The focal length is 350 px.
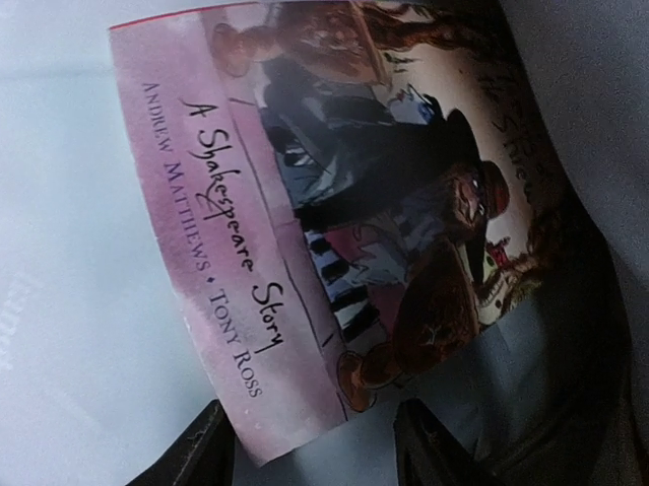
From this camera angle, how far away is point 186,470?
59mm

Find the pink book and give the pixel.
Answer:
(305, 202)

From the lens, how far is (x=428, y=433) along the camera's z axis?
7.3 centimetres

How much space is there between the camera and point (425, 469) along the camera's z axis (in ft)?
0.234

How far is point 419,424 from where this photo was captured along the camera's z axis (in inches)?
3.06

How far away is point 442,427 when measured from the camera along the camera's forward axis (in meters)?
0.075
